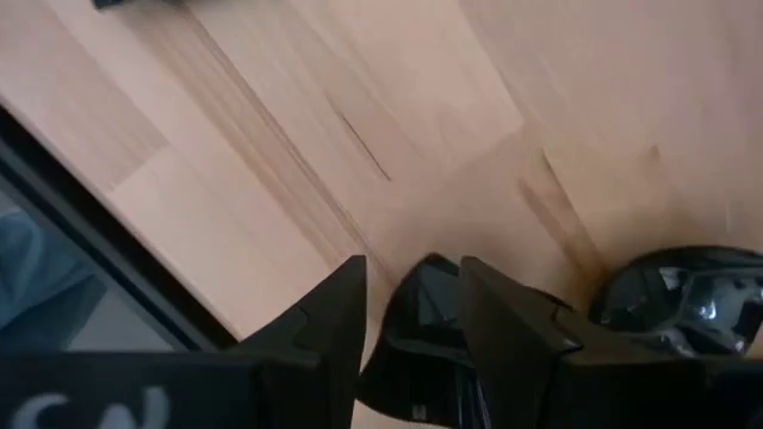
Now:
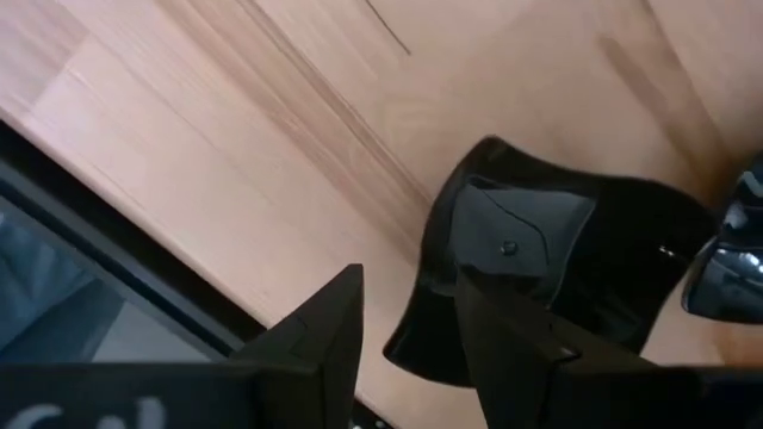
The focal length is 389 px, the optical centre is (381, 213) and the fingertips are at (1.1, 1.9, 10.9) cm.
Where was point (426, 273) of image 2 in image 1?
[388, 328]
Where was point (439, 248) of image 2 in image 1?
[402, 309]
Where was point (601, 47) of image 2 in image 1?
[519, 187]
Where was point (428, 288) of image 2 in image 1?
[388, 343]
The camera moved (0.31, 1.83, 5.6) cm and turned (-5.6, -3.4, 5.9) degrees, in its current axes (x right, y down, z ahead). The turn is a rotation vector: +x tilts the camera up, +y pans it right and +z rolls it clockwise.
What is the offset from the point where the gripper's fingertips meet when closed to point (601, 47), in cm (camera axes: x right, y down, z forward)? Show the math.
In image 1: (519, 187)
Lens distortion: small
Corrected for the turn = (519, 187) rotated by (5.6, 3.4, -5.9) degrees = (542, 132)
Shift in y = 132 - 47 = 85 px
Pixels from centre = 132 - 213 = -81 px
Depth = (focal length * move down - pixels from centre * move ahead) / shift = (389 * 1.83 - (-81) * 5.6) / 85 = (711.87 - (-453.6)) / 85 = 1165.47 / 85 = 13.7 cm
Right of the camera = (x - centre x) * depth / focal length = (601 - 381) * 13.7 / 389 = 7.7 cm
Down from the camera = (y - centre y) * depth / focal length = (47 - 213) * 13.7 / 389 = -5.8 cm
Offset = (right, down, depth) - fingertips = (7.7, -5.8, 13.7) - (1.1, 1.9, 10.9) = (6.6, -7.7, 2.8) cm
Between the fingers? no
